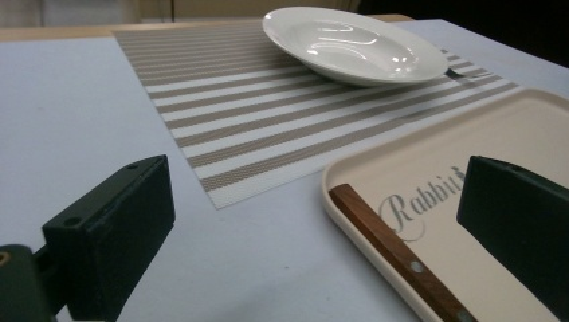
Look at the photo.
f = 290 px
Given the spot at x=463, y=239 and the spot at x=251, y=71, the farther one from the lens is the spot at x=251, y=71.
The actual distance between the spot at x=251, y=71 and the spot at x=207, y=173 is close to 15.8 centimetres.
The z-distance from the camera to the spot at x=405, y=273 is 14.4 centimetres.
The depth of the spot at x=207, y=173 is 19.1 centimetres.
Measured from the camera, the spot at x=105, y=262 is 6.0 centimetres away.
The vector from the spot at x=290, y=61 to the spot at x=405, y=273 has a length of 27.2 centimetres.
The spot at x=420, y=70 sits 31.2 centimetres from the camera.
